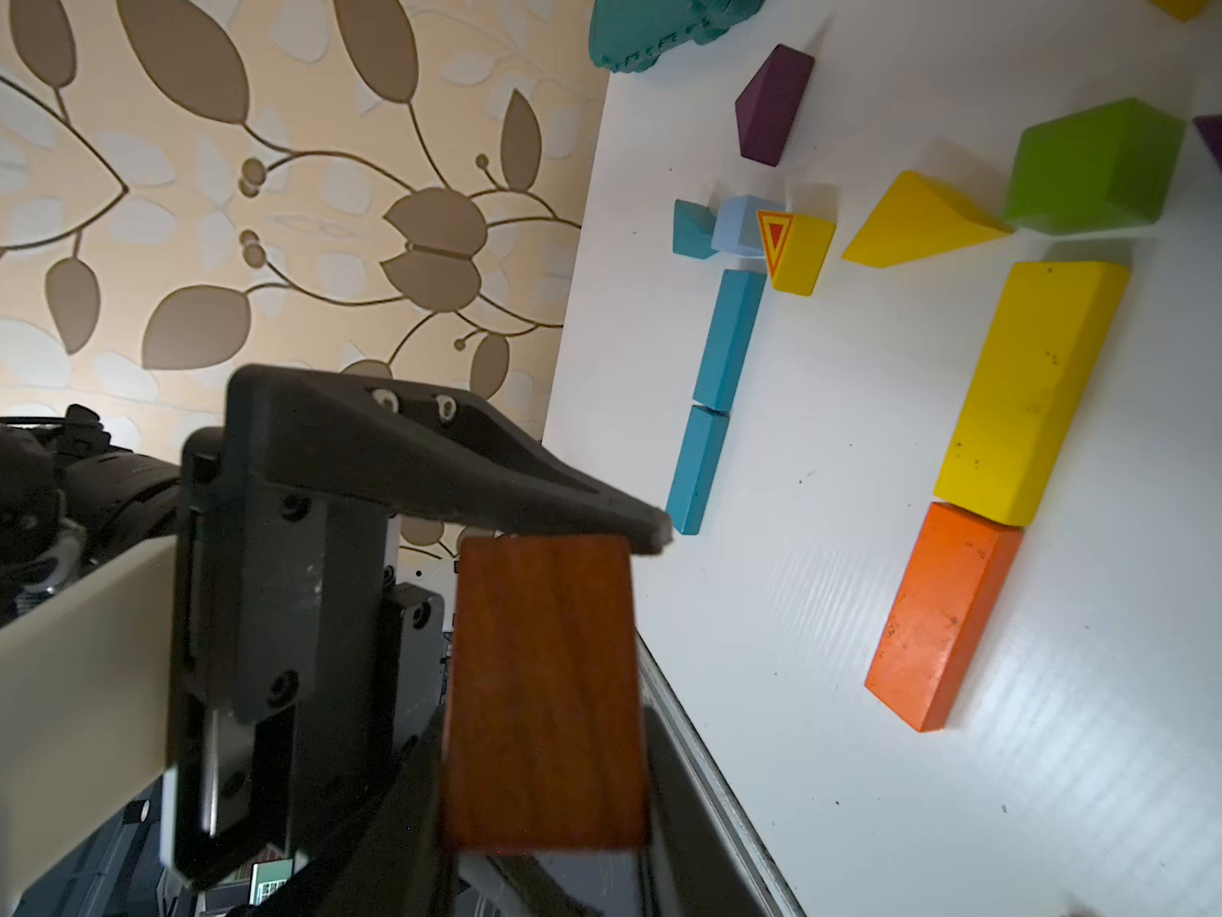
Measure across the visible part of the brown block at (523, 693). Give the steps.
Actual span ≈ 2.9 cm
Edges: (448, 695), (638, 692)
Span in the image = √((638 - 448)² + (695 - 692)²) = 190 px
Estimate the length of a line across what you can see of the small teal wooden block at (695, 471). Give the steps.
Actual span ≈ 8.6 cm
Edges: (680, 532), (711, 410)
Span in the image = √((711 - 680)² + (532 - 410)²) = 126 px
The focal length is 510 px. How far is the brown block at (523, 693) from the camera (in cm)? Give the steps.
Distance from the camera = focal length × actual span / span in the image = 510 × 2.9 / 190 = 7.8 cm
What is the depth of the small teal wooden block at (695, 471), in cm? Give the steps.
Distance from the camera = focal length × actual span / span in the image = 510 × 8.6 / 126 = 34.8 cm
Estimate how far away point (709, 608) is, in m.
0.367
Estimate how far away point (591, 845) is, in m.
0.073
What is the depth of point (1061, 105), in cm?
19.3
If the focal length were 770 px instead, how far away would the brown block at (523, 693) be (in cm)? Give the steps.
Distance from the camera = focal length × actual span / span in the image = 770 × 2.9 / 190 = 11.8 cm
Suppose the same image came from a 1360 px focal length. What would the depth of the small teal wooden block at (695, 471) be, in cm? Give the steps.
Distance from the camera = focal length × actual span / span in the image = 1360 × 8.6 / 126 = 92.8 cm
